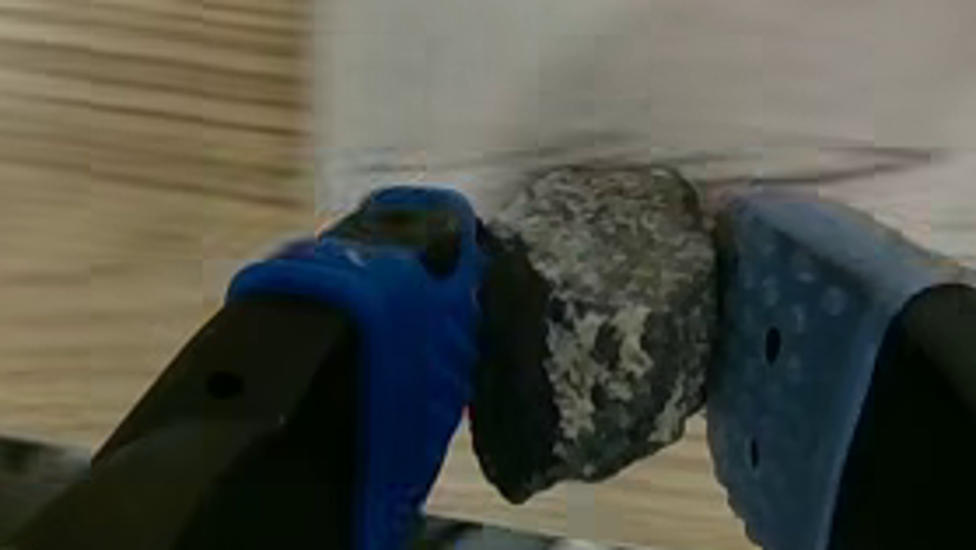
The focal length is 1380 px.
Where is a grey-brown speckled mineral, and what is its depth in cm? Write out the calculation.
Location: (603, 253)
Endpoints: (484, 334), (711, 334)
Apparent span = 711 - 484 = 227 px
Real span ~ 2.4 cm
Distance from the camera = focal length * real span / apparent span = 1380 * 2.4 / 227 = 14.6 cm
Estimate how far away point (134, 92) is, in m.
0.14
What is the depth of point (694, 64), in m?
0.12
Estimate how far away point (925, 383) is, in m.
0.11
